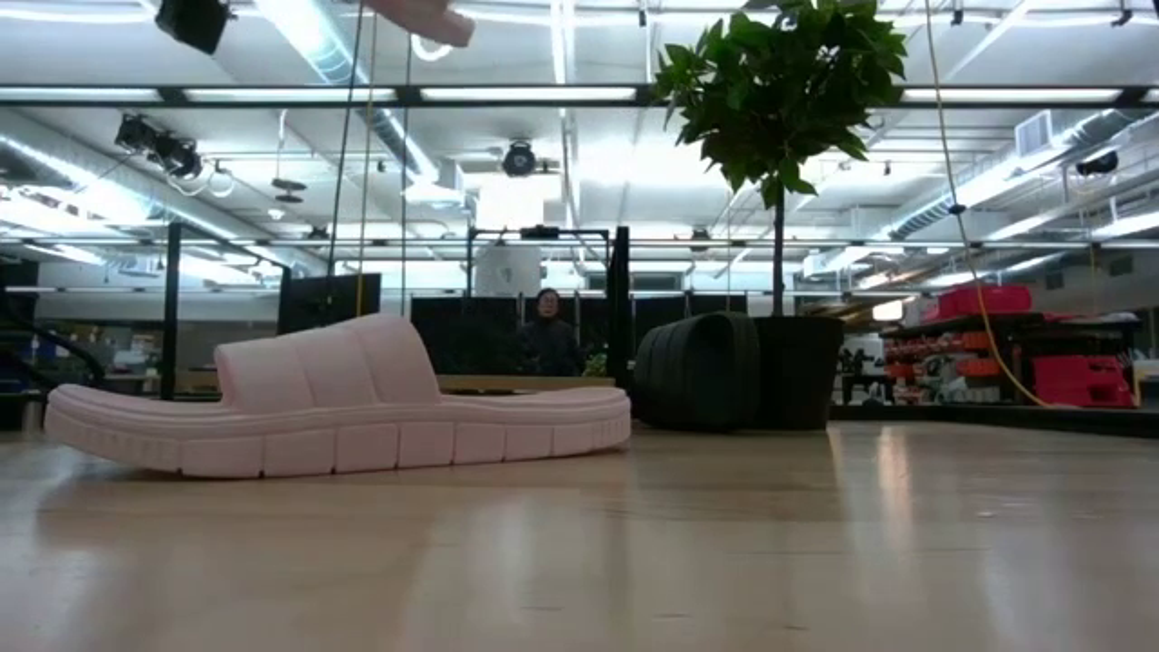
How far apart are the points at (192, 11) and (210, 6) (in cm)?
1.1
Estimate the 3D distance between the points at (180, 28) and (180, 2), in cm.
1.4
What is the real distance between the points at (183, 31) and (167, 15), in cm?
1.2
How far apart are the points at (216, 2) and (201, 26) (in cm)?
1.7
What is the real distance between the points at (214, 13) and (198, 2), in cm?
1.0
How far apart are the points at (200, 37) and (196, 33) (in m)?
0.003
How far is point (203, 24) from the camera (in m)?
0.367
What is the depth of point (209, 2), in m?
0.364
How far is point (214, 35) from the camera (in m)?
0.374
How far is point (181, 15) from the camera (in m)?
0.361
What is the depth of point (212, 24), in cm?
37.0
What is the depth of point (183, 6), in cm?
36.0
